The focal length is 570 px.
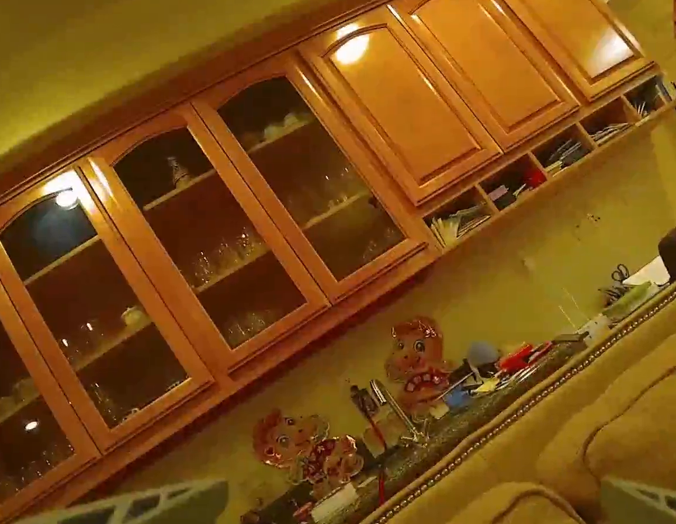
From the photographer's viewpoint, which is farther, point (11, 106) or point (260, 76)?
point (260, 76)

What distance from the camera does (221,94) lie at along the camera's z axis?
2160mm

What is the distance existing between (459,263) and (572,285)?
48.6cm

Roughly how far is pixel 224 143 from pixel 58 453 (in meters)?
1.175

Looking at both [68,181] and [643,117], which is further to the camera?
[643,117]

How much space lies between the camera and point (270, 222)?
1991mm

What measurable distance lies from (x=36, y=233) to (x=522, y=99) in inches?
73.05

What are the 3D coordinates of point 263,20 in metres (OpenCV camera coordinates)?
(-0.273, -0.876, 2.113)

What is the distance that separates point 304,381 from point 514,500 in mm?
1657

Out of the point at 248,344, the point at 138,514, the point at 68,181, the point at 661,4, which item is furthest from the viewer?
the point at 661,4

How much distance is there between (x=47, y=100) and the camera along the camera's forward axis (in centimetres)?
195.7

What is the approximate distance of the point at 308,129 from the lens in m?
2.143

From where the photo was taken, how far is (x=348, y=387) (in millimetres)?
2118

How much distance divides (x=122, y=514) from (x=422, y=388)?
209.2cm

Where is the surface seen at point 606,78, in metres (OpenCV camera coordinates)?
(1.105, -0.788, 2.281)

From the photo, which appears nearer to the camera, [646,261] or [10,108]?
[10,108]

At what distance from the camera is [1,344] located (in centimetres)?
188.3

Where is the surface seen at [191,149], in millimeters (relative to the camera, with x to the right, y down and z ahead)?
(-528, -412, 2120)

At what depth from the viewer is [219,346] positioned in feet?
6.073

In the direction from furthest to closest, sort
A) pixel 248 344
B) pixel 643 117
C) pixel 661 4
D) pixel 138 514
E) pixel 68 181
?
1. pixel 661 4
2. pixel 643 117
3. pixel 68 181
4. pixel 248 344
5. pixel 138 514

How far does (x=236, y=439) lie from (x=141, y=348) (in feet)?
1.591

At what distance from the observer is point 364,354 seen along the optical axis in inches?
84.96

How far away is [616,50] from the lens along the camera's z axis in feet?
7.760
